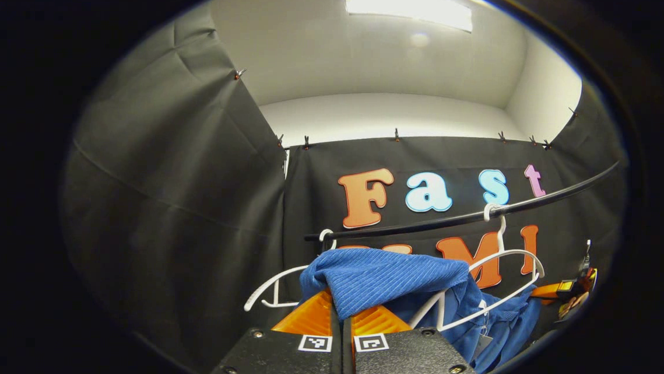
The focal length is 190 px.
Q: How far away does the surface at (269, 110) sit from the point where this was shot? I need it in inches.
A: From where the picture was taken, the surface at (269, 110) is about 78.0 in away.
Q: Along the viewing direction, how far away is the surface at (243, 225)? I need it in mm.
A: The distance between the lens and the surface at (243, 225) is 610 mm.
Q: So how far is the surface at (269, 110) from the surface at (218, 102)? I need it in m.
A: The surface at (269, 110) and the surface at (218, 102) are 1.693 m apart.
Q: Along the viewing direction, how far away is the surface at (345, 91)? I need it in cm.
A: The distance between the lens and the surface at (345, 91) is 205.8 cm.
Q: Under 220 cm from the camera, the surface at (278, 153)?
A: Yes
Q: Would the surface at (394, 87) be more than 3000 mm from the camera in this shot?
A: No
